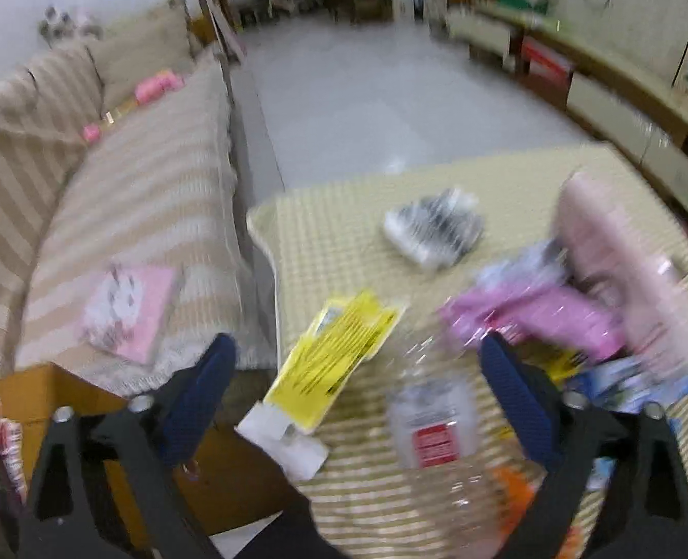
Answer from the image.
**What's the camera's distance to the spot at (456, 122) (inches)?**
45.9 inches.

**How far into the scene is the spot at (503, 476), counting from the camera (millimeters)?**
184 millimeters.

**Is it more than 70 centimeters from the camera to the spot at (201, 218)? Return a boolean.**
False

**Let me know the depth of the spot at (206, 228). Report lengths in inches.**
18.2 inches.

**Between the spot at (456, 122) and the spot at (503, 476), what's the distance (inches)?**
52.2 inches.

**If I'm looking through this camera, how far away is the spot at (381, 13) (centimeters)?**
213.4 centimeters.

